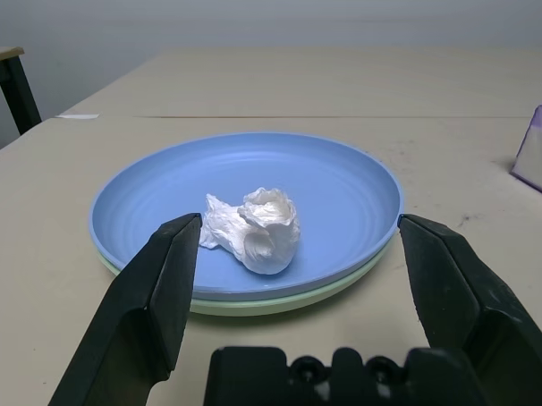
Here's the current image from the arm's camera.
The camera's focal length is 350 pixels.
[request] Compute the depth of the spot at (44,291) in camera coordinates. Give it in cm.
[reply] 19.3 centimetres, roughly.
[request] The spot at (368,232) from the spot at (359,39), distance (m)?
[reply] Best guess: 1.133 metres.
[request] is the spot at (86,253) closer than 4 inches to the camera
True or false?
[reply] False.
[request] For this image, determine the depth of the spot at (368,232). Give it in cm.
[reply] The camera is 20.6 centimetres from the spot at (368,232).
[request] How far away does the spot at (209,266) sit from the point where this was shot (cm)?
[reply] 19.0 centimetres.
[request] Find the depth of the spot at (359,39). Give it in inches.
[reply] Estimated at 45.7 inches.
